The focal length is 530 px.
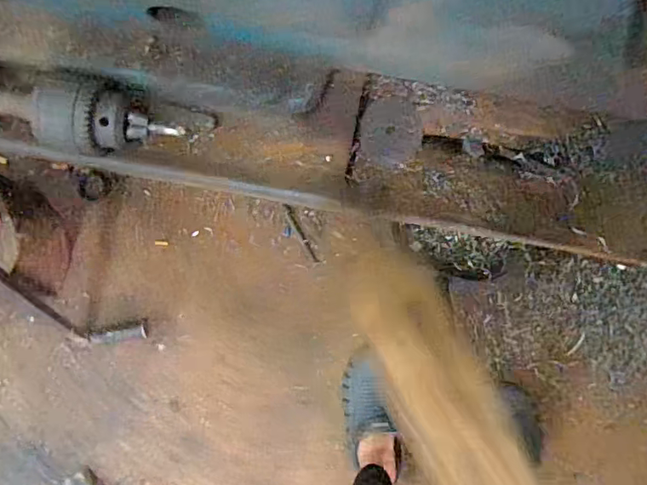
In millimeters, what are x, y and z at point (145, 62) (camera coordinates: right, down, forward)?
(-208, -209, 606)

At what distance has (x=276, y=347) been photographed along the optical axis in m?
1.154

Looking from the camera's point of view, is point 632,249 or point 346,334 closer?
point 632,249

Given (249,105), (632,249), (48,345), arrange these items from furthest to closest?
(48,345), (632,249), (249,105)

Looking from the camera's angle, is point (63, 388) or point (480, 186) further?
point (63, 388)

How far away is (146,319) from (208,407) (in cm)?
23.3

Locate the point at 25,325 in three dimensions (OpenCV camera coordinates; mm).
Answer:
(-601, 167, 1052)

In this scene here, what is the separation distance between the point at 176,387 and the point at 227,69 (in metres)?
0.713

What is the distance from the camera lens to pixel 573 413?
1.130 meters

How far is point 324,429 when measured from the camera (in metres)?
1.169

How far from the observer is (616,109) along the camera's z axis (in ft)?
2.480

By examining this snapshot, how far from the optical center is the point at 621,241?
2.628 feet

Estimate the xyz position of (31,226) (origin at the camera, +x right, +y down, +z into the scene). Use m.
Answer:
(-0.554, -0.030, 0.986)

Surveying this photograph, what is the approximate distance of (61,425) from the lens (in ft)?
3.480

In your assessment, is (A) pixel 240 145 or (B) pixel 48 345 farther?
(B) pixel 48 345

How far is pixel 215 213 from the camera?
106.8 centimetres

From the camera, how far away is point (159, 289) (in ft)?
3.513

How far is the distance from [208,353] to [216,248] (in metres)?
0.226

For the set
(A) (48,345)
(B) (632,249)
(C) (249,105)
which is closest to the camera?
(C) (249,105)

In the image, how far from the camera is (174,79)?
24.66 inches

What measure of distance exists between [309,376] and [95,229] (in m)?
0.545

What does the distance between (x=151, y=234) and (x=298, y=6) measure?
587 millimetres

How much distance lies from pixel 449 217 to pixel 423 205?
44 millimetres
